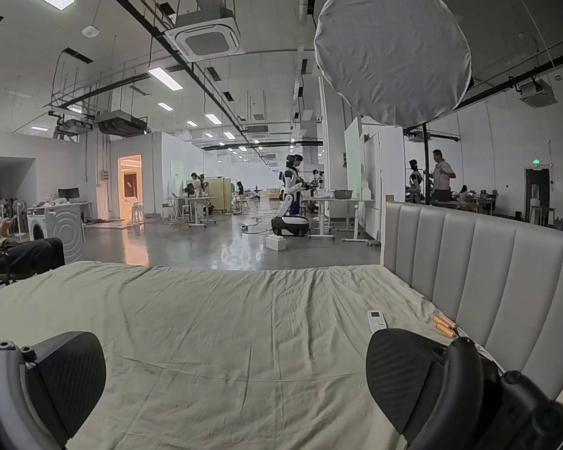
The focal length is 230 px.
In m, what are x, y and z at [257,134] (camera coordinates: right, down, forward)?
(-0.751, -3.066, 7.533)

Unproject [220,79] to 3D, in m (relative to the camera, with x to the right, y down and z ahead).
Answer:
(-1.896, -5.006, 6.832)

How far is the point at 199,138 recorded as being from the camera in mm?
7407

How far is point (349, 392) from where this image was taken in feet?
1.386

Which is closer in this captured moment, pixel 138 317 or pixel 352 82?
pixel 138 317

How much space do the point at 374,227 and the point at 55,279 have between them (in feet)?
13.631

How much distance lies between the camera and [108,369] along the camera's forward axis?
39.3 cm

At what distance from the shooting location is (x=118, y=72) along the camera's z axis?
4827 mm

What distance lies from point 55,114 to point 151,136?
3393mm

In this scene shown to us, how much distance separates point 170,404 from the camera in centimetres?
35.0

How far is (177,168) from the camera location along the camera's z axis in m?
7.176

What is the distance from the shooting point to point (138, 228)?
536.0cm

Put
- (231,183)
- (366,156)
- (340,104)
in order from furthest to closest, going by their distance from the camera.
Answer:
1. (231,183)
2. (340,104)
3. (366,156)

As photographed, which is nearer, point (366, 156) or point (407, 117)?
point (407, 117)

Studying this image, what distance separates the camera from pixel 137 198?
22.020ft

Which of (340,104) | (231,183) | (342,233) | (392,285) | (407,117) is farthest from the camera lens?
(231,183)

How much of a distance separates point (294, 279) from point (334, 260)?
6.600 feet

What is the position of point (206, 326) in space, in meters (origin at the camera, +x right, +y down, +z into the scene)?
(-0.225, 0.324, 0.669)

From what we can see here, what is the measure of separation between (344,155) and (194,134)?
5.055 meters

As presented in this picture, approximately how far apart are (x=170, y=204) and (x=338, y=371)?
7.214m

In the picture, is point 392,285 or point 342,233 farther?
point 342,233

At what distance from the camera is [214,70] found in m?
6.293

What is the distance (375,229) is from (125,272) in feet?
12.077
